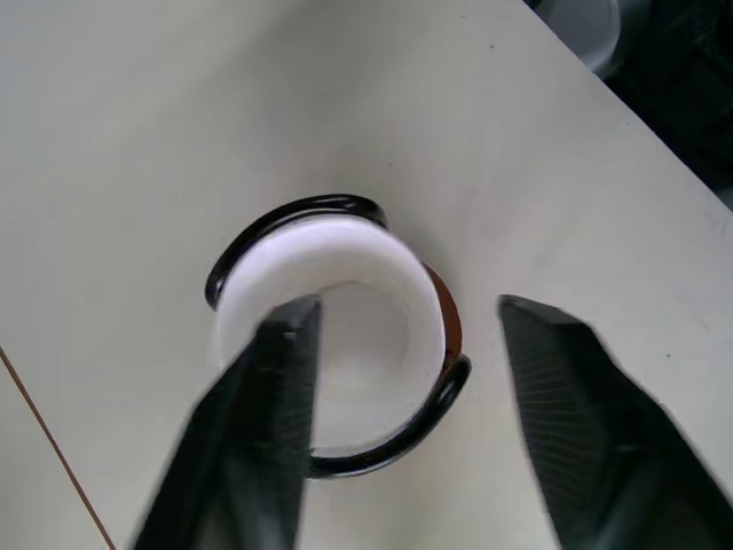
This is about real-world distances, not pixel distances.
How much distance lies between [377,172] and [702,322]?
0.647ft

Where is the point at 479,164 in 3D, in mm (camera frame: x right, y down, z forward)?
(65, -65, 261)

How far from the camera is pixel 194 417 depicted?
2.59 inches

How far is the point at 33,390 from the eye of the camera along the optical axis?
0.867 feet

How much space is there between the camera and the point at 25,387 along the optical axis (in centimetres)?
26.5

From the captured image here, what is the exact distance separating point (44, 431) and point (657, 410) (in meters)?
0.31

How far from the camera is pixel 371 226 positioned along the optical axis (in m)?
0.16

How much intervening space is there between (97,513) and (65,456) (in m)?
0.04

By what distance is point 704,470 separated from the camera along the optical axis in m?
0.06

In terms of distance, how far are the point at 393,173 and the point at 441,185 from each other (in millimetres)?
28

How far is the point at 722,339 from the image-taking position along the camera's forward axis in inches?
9.49

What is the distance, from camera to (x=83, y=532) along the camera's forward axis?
0.25 meters

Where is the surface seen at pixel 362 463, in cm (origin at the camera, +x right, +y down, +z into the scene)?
(-0.1, 5.8, 13.9)

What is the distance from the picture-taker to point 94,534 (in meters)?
0.25

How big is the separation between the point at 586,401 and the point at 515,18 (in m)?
0.28

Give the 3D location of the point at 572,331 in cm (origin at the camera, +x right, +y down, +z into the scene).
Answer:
(3.5, 1.0, 7.7)

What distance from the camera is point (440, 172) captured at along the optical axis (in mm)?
261
